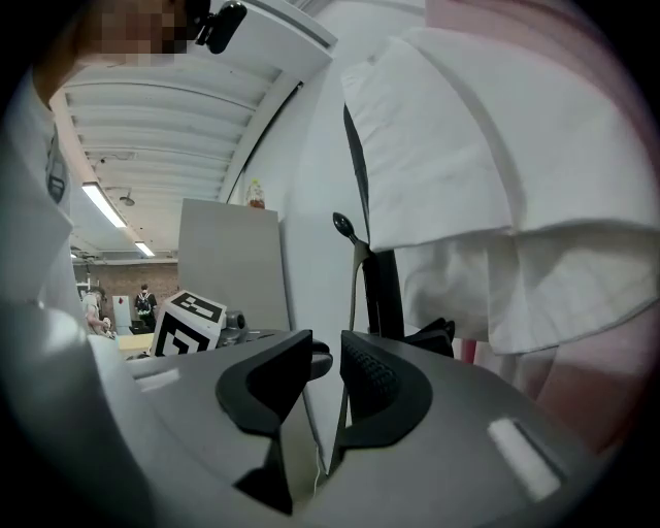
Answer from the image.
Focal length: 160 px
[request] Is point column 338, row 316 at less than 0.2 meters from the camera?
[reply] No.
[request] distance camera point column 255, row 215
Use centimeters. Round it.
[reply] Around 57 centimeters.
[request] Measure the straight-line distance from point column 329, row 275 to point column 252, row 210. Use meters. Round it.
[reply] Around 0.41 meters.
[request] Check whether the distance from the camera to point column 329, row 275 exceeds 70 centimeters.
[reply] No.
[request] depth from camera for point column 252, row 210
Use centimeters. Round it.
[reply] Around 56 centimeters.
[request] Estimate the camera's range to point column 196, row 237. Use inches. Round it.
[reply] Around 16 inches.
